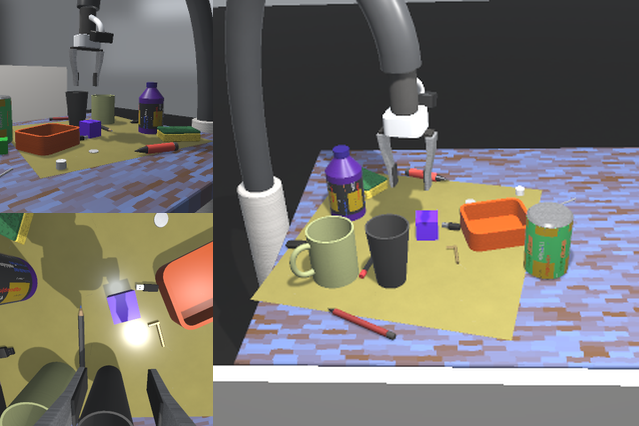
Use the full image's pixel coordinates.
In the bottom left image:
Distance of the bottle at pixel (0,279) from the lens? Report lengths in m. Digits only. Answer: 0.161
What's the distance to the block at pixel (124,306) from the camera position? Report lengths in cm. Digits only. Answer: 19.6
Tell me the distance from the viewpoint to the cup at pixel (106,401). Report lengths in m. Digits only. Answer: 0.172
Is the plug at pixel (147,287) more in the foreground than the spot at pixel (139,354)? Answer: yes
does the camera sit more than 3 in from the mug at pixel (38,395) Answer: yes
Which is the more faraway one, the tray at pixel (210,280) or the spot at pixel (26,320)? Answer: spot at pixel (26,320)
